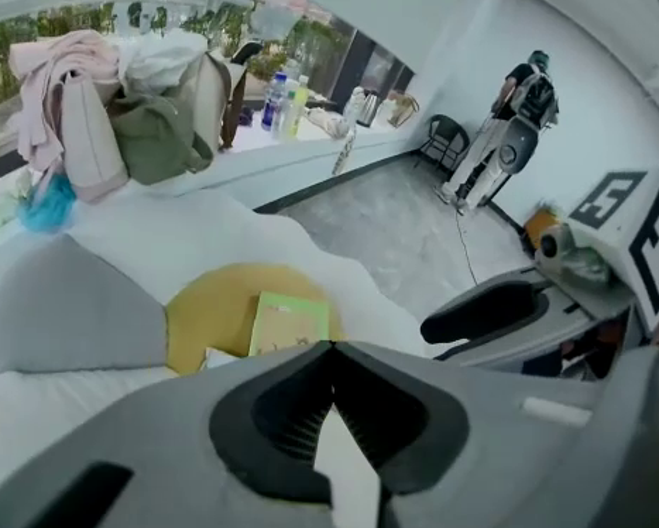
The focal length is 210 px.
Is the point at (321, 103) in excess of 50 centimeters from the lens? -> Yes
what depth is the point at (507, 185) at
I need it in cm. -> 224.1
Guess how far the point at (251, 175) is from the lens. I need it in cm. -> 68.2
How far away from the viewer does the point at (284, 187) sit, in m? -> 0.906
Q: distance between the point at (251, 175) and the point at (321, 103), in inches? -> 29.9
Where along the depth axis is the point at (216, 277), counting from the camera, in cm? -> 48.3
